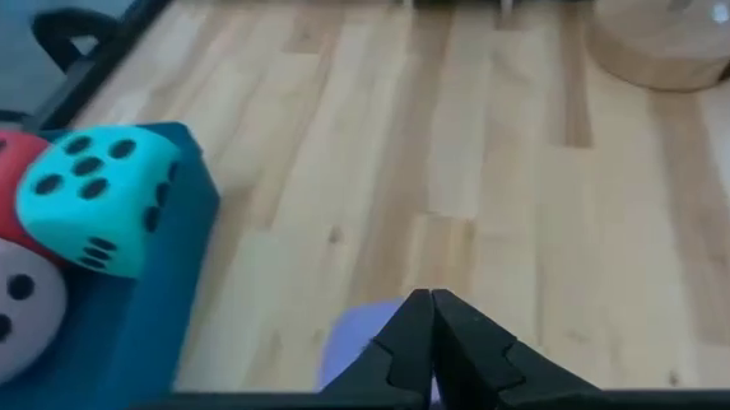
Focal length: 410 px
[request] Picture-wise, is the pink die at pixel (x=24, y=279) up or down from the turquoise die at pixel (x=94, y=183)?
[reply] Down
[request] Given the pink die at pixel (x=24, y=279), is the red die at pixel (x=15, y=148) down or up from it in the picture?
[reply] Up
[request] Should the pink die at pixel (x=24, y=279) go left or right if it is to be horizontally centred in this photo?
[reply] Right
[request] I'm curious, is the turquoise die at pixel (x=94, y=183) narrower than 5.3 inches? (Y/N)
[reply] Y
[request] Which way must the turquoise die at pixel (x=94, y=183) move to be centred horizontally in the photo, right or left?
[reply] Right
